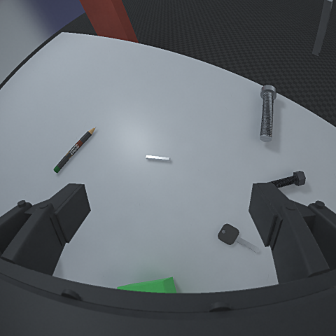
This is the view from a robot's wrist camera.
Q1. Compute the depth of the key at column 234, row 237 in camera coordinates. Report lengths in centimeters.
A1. 19.6

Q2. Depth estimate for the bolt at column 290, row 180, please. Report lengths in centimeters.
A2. 19.5

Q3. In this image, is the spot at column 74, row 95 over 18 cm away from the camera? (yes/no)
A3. Yes

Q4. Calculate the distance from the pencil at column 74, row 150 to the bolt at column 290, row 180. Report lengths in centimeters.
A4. 31.8

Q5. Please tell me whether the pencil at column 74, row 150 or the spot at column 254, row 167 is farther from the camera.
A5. pencil at column 74, row 150

